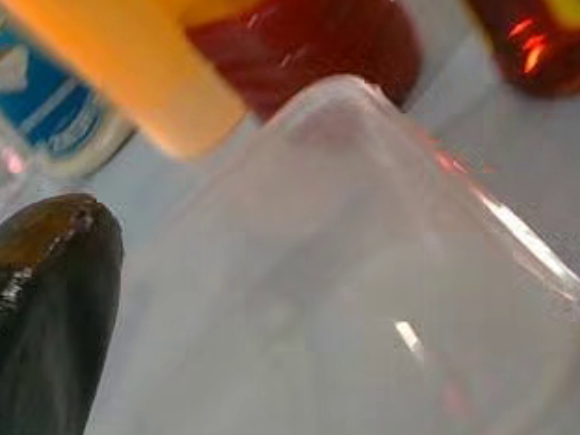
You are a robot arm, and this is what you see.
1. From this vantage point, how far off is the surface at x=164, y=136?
31.2cm
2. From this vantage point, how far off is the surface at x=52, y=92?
36.2cm
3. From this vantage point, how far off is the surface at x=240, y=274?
24.1cm
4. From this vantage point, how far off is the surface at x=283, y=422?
19.2cm
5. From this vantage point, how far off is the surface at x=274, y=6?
20.9cm
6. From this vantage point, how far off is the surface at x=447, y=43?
24.6cm
